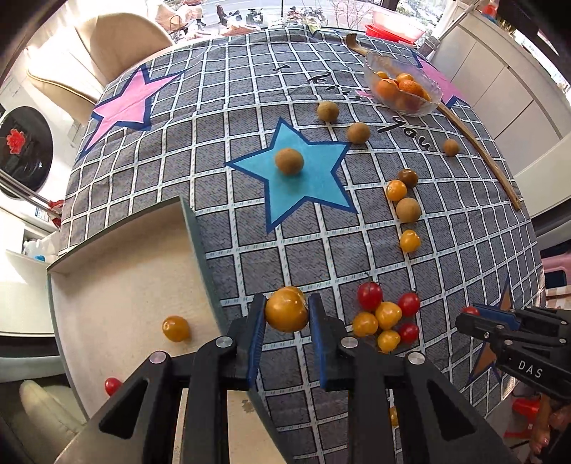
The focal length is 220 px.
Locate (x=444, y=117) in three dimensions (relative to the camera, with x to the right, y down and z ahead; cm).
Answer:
(26.9, -21.5, 25.9)

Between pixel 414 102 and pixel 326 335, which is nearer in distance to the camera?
pixel 326 335

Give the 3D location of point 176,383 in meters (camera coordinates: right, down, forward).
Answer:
(-0.041, 0.052, 0.062)

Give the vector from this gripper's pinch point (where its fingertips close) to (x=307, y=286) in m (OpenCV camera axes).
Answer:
(0.018, 0.002, 0.055)

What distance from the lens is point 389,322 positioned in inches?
6.35

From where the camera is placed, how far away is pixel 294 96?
0.24 meters

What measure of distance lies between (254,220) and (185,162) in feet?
0.36

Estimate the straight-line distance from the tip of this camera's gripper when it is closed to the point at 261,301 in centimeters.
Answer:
2.3

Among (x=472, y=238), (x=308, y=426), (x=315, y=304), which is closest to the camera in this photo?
(x=315, y=304)

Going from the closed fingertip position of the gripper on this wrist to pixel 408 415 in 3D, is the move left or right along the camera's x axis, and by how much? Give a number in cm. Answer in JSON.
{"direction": "right", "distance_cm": 3.9}

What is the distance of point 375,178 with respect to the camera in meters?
0.22

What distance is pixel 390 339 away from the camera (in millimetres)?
160

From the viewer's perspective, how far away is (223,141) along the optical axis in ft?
0.73

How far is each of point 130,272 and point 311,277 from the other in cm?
17.6

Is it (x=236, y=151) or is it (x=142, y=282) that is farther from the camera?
(x=236, y=151)

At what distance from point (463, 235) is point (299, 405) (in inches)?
10.16

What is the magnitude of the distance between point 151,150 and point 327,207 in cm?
21.8

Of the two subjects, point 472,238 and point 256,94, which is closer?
point 472,238

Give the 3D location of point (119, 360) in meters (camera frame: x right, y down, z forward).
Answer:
(-0.172, 0.120, 0.152)

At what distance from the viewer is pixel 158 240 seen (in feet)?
0.61

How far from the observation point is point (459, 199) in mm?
217

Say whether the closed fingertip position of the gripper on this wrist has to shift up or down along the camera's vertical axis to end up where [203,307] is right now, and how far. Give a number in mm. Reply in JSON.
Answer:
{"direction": "down", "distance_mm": 20}

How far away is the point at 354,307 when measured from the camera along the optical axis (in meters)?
0.18

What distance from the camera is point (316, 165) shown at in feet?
0.71

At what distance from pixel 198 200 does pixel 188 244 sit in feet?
0.15

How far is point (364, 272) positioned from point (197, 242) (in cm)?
14.7

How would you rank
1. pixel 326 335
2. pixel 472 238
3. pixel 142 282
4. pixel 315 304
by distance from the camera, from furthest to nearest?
1. pixel 472 238
2. pixel 142 282
3. pixel 315 304
4. pixel 326 335
